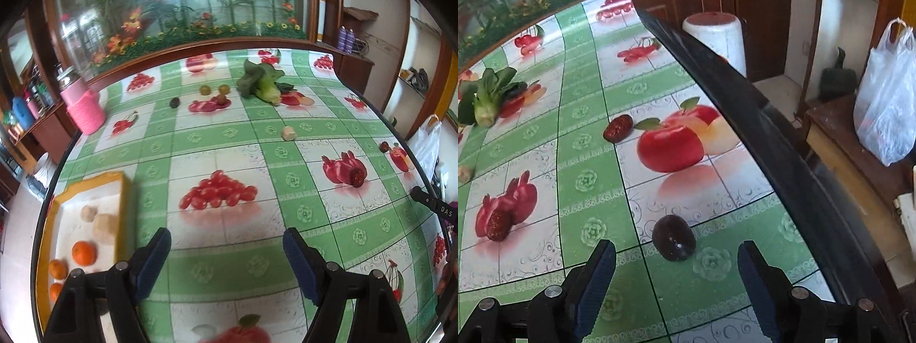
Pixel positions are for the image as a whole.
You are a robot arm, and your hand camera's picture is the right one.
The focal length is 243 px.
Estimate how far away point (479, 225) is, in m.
0.182
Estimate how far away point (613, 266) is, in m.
0.111
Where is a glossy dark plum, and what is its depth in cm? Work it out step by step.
Location: (674, 237)
Edges: (662, 217), (684, 260)
Size in pixels = sqrt((684 - 662)^2 + (260 - 217)^2) = 48 px
Actual size ≈ 2.8 cm
Distance from the camera = focal length * actual size / size in pixels = 243 * 2.8 / 48 = 14.2 cm
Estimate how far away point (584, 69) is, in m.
0.312
